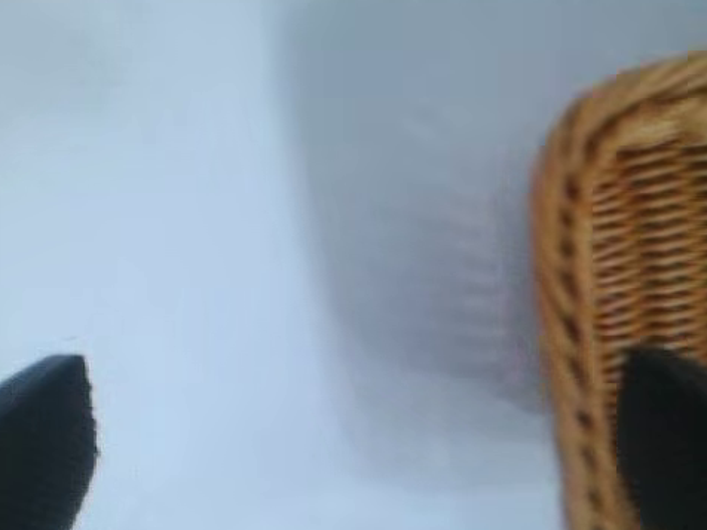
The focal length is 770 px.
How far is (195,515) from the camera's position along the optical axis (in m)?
0.30

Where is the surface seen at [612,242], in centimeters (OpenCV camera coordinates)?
(9.0, -0.8, 26.4)

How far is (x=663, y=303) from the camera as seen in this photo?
0.27 meters

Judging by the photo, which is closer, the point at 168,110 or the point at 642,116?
the point at 642,116

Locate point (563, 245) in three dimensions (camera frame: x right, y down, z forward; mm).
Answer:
(54, -5, 197)

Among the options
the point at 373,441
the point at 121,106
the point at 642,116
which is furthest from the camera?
the point at 373,441

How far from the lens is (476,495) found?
0.31m

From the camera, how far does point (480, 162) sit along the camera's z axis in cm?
27.5

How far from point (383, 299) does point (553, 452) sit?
0.09 metres

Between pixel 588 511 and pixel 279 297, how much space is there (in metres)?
0.13

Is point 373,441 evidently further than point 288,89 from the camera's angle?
Yes

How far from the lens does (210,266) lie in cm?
27.8

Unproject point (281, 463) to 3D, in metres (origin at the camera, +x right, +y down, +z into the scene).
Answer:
(-0.028, 0.077, 0.302)

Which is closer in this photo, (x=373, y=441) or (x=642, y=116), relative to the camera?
(x=642, y=116)

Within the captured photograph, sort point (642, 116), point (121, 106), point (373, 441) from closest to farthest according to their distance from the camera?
1. point (642, 116)
2. point (121, 106)
3. point (373, 441)

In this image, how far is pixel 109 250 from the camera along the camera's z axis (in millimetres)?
274

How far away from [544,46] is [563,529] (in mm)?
192

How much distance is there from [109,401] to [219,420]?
0.04 m

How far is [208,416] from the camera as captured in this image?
29.4cm

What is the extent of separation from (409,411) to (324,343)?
4.4 centimetres

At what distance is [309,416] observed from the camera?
0.30 m

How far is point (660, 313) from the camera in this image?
274 mm
